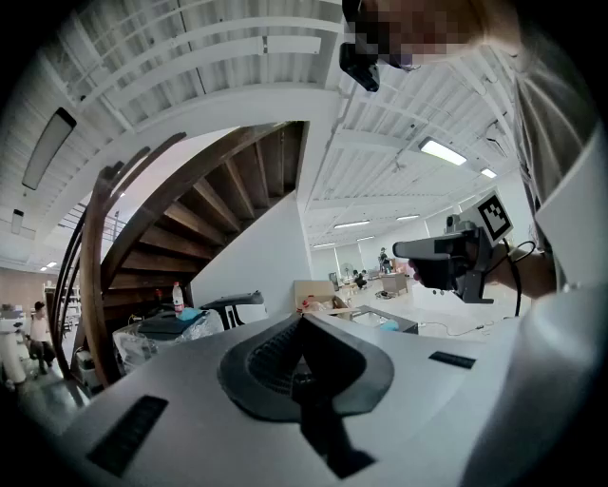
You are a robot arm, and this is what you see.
Input: What distance separates the surface at <316, 151> from the surface at <409, 128>? I need it in feet. Format: JSON
Output: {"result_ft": 4.3}
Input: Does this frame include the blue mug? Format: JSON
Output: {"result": false}
Input: depth of the surface at <298, 282>
I need it in feet. Format: JSON
Output: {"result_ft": 6.5}
Input: distance from camera to the wooden staircase located at <218, 218>? I need it in feet. Format: JSON
Output: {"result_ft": 4.5}
